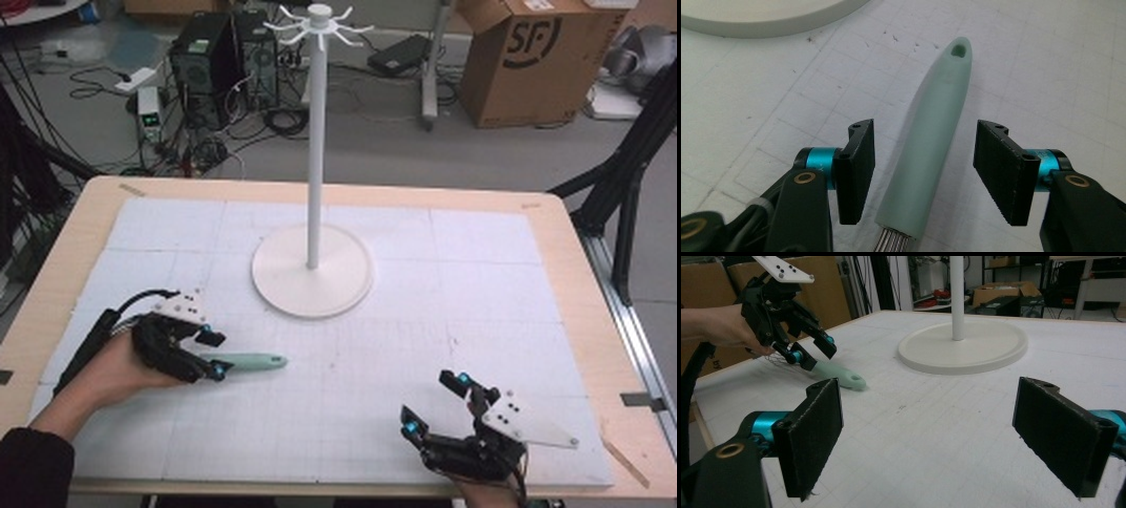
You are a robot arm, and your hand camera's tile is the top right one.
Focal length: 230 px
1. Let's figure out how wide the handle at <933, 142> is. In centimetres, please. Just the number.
2.3
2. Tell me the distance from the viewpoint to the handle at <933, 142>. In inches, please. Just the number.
4.6
